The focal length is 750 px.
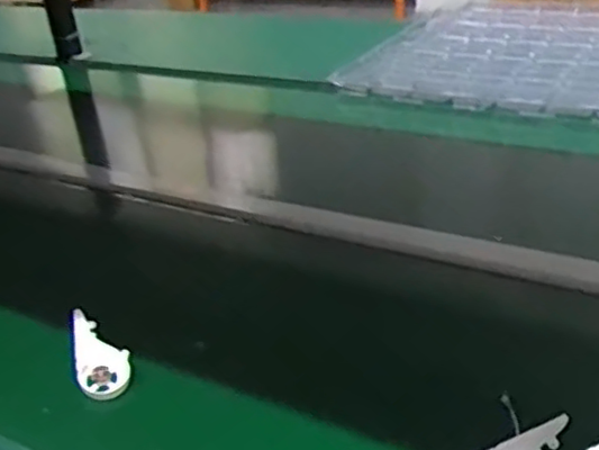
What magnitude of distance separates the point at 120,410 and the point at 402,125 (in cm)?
75.2

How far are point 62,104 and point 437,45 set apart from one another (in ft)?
2.886

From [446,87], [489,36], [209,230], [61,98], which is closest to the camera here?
[446,87]

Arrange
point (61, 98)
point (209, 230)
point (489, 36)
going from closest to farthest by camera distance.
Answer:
point (489, 36), point (61, 98), point (209, 230)

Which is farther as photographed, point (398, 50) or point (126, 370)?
point (398, 50)

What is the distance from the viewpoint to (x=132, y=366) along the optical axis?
0.711 metres

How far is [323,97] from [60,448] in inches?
34.16

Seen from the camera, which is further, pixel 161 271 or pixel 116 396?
pixel 161 271

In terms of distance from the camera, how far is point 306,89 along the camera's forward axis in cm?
141.3

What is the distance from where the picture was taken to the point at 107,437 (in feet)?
2.169

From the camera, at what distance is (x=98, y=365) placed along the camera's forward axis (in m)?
0.700

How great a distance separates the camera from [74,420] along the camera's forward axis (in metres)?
0.670

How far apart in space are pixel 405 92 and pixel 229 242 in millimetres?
822

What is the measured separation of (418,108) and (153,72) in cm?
86.5

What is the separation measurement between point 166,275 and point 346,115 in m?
0.817

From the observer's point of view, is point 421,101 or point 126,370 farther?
point 421,101

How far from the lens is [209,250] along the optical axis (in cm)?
188.3

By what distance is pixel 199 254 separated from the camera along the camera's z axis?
1.897 meters

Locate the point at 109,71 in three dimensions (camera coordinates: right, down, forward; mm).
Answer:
(-442, -357, 1726)

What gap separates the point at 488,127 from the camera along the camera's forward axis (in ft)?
3.845

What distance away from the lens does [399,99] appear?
1.214 metres

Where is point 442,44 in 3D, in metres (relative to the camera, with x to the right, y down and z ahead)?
(0.256, -0.325, 1.363)

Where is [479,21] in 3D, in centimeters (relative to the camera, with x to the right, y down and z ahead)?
(33.9, -38.3, 143.3)
